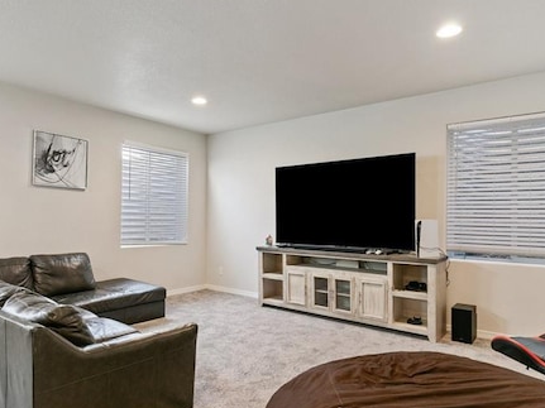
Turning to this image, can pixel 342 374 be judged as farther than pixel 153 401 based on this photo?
No

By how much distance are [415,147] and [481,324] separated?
2012mm

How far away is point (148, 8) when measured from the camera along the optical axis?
2472 millimetres

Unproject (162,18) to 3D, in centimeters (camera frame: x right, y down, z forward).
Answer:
(-78, -131, 260)

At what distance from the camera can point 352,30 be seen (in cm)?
282

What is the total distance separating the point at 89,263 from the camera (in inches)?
161

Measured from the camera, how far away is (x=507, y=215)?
149 inches

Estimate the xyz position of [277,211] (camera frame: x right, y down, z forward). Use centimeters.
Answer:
(6, 11, 516)

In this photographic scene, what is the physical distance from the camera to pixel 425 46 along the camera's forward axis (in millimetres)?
3081

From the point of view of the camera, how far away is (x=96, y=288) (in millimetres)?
3933

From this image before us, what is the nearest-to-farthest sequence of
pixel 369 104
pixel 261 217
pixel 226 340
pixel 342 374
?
pixel 342 374 < pixel 226 340 < pixel 369 104 < pixel 261 217

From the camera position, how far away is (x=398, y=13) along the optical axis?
8.51 ft

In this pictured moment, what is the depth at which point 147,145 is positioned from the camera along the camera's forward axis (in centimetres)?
525

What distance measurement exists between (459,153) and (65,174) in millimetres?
4524

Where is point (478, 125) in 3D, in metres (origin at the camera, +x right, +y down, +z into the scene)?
(2.13, -0.81, 3.95)

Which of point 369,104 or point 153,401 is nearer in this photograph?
point 153,401

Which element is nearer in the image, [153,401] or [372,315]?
[153,401]

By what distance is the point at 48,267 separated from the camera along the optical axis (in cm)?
373

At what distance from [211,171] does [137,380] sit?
4.54 m

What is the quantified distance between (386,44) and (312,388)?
2.71 meters

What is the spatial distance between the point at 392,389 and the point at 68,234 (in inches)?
166

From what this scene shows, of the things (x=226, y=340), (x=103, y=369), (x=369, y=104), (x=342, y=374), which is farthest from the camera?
(x=369, y=104)

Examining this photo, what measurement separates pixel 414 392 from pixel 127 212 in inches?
179
